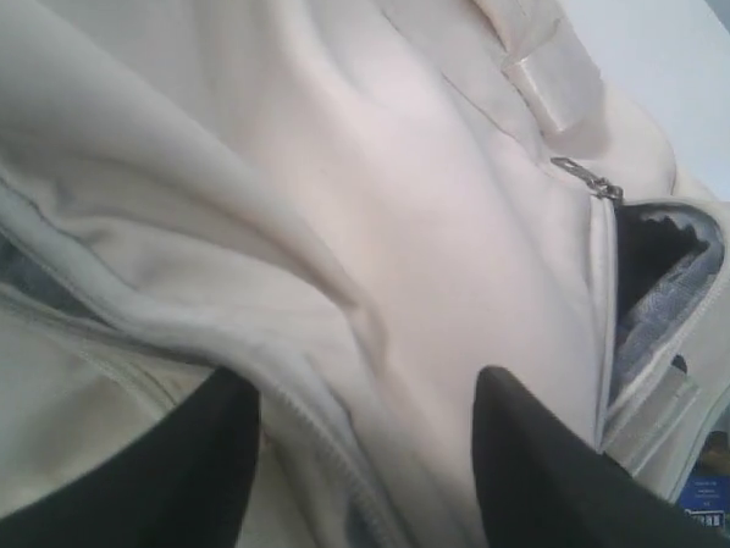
Query: What's farther from the viewpoint: the spot at 473,429 or the spot at 703,99?
Result: The spot at 703,99.
Query: Distance of the spot at 607,110 from the lens (metres)?
Result: About 0.310 m.
Query: Need depth of the spot at 526,449 from the camera. (in metres)
Result: About 0.090 m.
Query: Depth comparison between the spot at 497,122 and the spot at 243,366: which is farther?
Result: The spot at 497,122.
Query: Find the real distance, not the image one, between the spot at 703,99 and the spot at 607,110. (in metres)
Result: About 0.289 m.
Query: Find the depth of the spot at 231,442. (in metres)
Result: About 0.099 m.
